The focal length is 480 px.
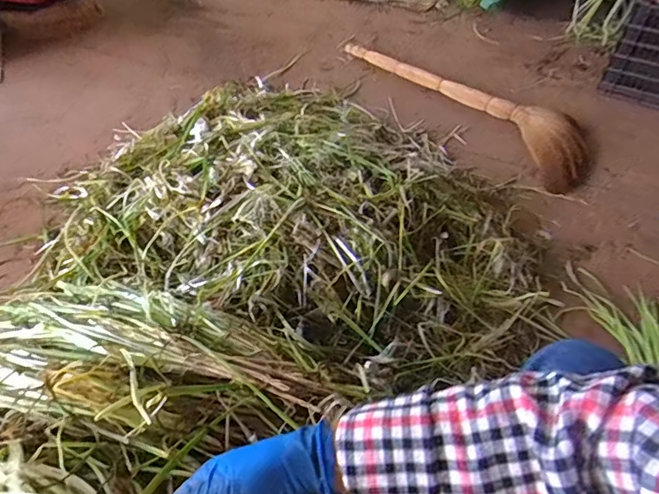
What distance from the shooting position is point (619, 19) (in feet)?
5.443

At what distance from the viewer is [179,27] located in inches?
75.18

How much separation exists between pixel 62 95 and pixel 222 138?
83.1 cm

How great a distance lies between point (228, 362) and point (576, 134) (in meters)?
1.161

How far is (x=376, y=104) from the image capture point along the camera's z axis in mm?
1508

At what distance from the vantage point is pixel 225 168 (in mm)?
1046

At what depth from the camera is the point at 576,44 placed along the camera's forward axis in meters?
1.745

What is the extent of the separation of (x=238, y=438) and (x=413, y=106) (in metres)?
1.215

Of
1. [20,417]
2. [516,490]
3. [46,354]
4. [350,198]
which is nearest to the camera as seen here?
[516,490]

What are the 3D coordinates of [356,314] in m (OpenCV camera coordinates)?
(0.048, 0.126, 0.906)

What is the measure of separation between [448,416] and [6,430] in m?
0.459

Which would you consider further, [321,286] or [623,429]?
[321,286]

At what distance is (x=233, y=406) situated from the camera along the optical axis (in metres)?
0.567

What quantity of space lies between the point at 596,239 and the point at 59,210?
1.283 m

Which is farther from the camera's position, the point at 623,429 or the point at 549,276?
the point at 549,276

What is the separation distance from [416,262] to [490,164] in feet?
1.689

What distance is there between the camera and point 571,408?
322mm

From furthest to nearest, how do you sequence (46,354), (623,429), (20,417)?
(46,354) > (20,417) > (623,429)

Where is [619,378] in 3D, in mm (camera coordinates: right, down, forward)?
(192, 87, 330)

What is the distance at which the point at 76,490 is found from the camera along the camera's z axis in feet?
1.543

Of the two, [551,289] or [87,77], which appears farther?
[87,77]

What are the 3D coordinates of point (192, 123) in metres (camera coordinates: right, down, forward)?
(-0.337, -0.303, 1.176)

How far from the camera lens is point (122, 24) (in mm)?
1840
